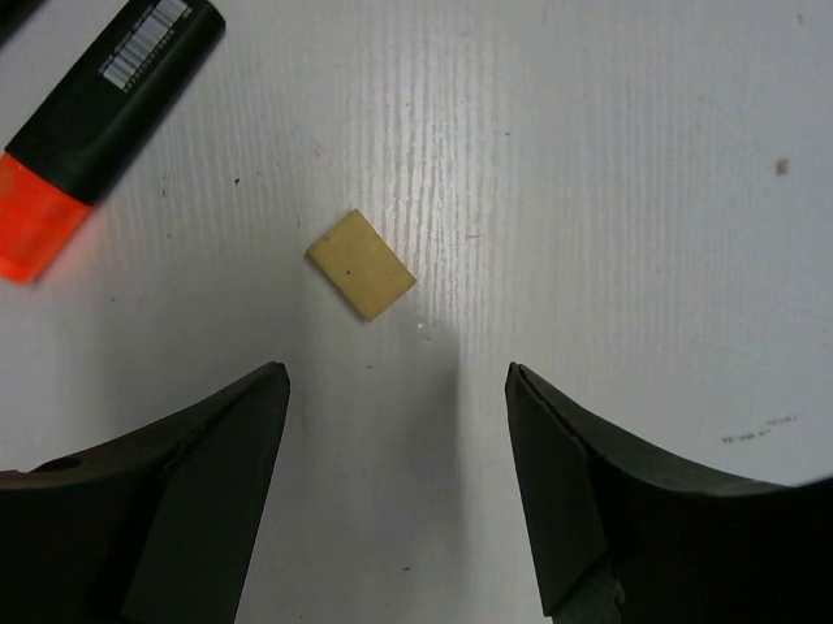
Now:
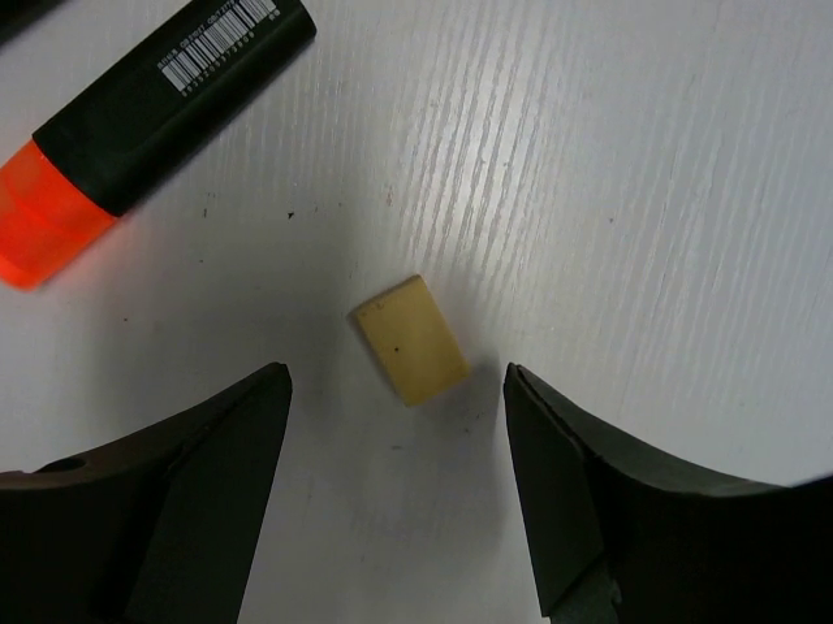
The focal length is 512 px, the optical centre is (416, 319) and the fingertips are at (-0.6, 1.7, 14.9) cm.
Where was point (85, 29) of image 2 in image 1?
[32, 56]
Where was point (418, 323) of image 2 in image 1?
[362, 247]
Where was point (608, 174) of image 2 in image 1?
[496, 96]
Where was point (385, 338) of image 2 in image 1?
[337, 264]
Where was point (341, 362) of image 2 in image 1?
[307, 301]
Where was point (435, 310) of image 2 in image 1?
[375, 235]
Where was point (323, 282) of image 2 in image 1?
[277, 234]
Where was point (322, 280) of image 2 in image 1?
[275, 232]
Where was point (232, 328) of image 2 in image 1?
[206, 288]
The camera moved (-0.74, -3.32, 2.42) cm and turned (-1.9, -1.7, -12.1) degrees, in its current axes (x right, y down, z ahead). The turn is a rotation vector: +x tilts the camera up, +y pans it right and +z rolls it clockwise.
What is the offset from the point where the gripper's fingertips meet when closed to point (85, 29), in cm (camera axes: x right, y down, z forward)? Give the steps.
Same point in image 1: (32, 56)
Lens distortion: small
Corrected for the turn = (32, 56) rotated by (1.9, 1.7, 12.1) degrees = (113, -34)
Parallax in y = -34 - 29 = -63 px
Pixels from centre = -34 - 319 = -353 px
Depth = (focal length * move down - pixels from centre * move ahead) / parallax = (512 * (-3.32) - (-353) * 2.42) / (-63) = (-1699.84 - (-854.26)) / (-63) = -845.58 / (-63) = 13.4 cm
Right of the camera ≈ -8.8 cm
Down from the camera ≈ -7.7 cm
From the fingertips = (right, down, depth) - fingertips = (-8.8, -7.7, 13.4) - (-0.6, 1.7, 14.9) = (-8.2, -9.4, -1.5) cm
Between the fingers? no
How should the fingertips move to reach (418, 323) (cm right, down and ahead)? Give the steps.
Same point in image 1: (362, 247)
Lens distortion: small
Corrected for the turn = (362, 247) rotated by (1.9, 1.7, 12.1) degrees = (395, 222)
Parallax in y = 222 - 323 = -101 px
Pixels from centre = 222 - 319 = -97 px
Depth = (focal length * move down - pixels from centre * move ahead) / parallax = (512 * (-3.32) - (-97) * 2.42) / (-101) = (-1699.84 - (-234.74)) / (-101) = -1465.1 / (-101) = 14.5 cm
Right of the camera = (x - centre x) * depth / focal length = (418 - 416) * 14.5 / 512 = 0.1 cm
Down from the camera = (y - centre y) * depth / focal length = (323 - 319) * 14.5 / 512 = 0.1 cm
From the fingertips = (right, down, depth) - fingertips = (0.1, 0.1, 14.5) - (-0.6, 1.7, 14.9) = (0.7, -1.6, -0.4) cm
Between the fingers? maybe
